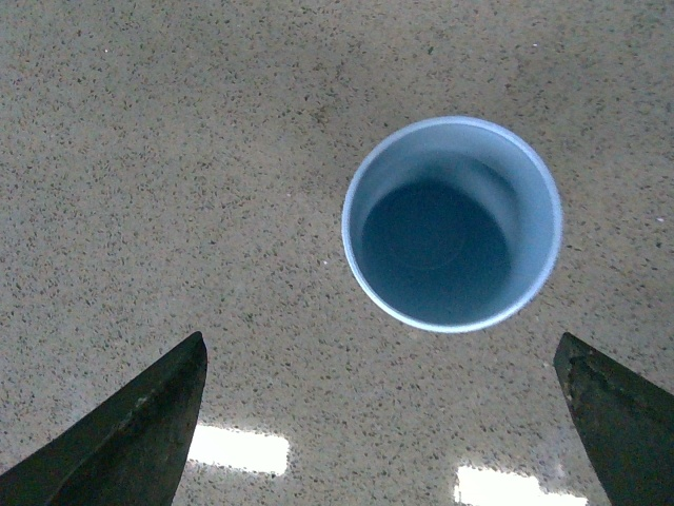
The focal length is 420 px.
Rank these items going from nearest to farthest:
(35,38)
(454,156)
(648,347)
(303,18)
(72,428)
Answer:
(72,428)
(454,156)
(648,347)
(303,18)
(35,38)

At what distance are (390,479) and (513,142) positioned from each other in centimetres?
20.8

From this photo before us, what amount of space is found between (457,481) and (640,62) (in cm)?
26.7

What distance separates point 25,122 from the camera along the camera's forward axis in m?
0.286

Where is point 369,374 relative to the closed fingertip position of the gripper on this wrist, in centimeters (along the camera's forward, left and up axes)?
(15.6, -1.1, -4.9)

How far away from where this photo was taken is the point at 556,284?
0.245m

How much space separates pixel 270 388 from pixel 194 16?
0.245 m

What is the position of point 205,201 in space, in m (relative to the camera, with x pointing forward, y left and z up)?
(0.269, 0.084, 0.037)

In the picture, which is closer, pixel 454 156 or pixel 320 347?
pixel 454 156

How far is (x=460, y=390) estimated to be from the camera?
251 millimetres

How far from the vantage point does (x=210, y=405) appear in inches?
10.57

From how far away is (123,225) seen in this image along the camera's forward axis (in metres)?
0.276

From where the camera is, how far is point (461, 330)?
0.495 ft

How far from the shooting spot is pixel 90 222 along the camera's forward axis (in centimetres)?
27.9

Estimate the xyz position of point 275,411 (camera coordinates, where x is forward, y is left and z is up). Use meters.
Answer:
(0.264, 0.038, -0.096)

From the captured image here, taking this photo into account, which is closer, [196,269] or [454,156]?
[454,156]

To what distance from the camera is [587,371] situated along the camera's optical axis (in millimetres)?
87

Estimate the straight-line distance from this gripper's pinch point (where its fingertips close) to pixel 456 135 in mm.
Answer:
96

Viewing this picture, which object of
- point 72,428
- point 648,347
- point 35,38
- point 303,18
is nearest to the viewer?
point 72,428

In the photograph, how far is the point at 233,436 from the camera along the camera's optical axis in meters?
0.267

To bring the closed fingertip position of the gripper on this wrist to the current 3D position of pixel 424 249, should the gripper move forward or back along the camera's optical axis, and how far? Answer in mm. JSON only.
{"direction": "forward", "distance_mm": 151}

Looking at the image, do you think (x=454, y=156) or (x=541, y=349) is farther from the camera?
(x=541, y=349)

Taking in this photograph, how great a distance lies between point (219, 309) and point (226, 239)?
0.146ft

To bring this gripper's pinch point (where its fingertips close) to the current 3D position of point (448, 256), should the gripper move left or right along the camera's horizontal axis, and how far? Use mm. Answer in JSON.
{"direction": "right", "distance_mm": 58}

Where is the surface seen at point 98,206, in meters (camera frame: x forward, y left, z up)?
(0.279, 0.159, 0.035)

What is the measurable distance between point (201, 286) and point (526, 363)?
204 millimetres

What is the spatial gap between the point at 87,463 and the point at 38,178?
11.49 inches
